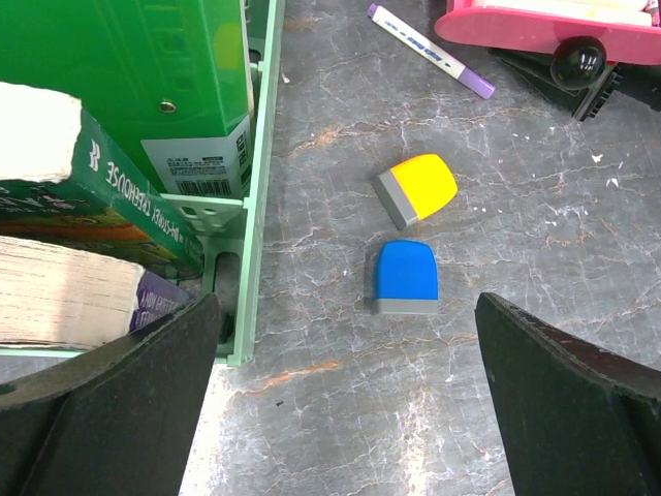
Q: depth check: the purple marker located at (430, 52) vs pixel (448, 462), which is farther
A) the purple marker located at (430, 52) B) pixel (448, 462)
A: A)
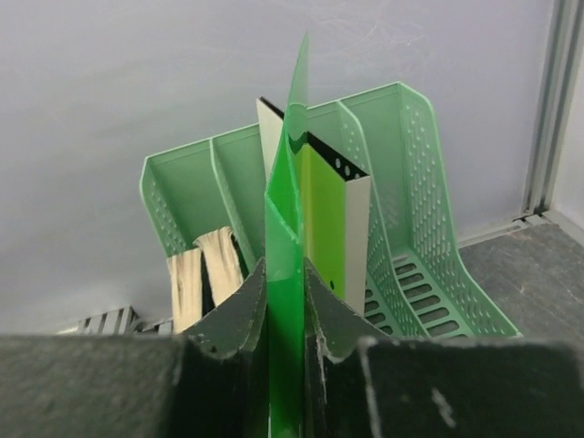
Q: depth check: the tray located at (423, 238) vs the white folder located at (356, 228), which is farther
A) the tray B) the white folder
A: A)
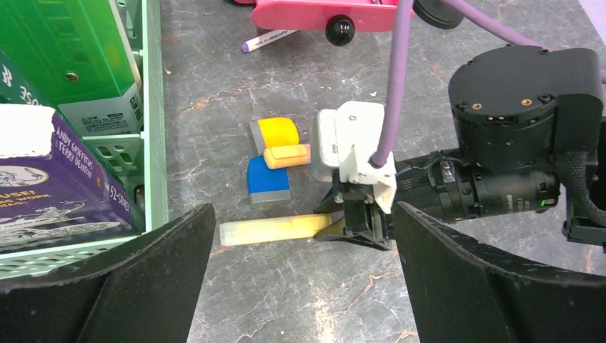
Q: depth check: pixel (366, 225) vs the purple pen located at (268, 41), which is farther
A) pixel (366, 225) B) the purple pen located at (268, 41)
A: B)
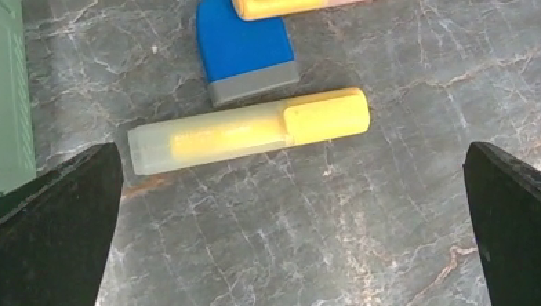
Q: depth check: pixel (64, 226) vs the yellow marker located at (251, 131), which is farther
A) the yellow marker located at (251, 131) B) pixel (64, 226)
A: A)
